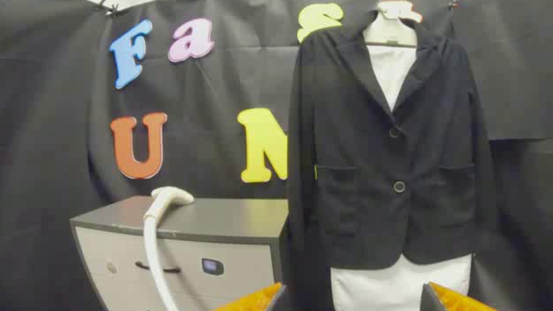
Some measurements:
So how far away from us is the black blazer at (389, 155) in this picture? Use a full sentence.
The image puts the black blazer at (389, 155) at a depth of 53.3cm.

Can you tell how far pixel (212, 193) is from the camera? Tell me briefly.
The depth of pixel (212, 193) is 109.8cm.

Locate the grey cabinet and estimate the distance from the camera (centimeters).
(229, 219), 57.8cm

